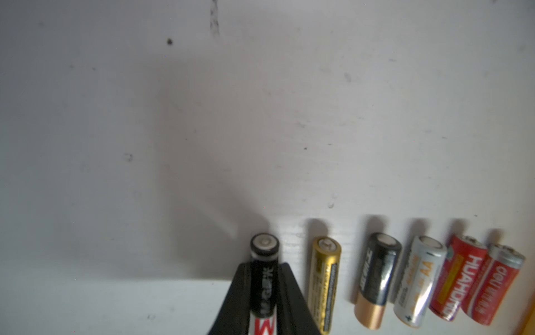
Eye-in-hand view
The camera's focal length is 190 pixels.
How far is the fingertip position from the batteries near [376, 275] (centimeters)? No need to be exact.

6 centimeters

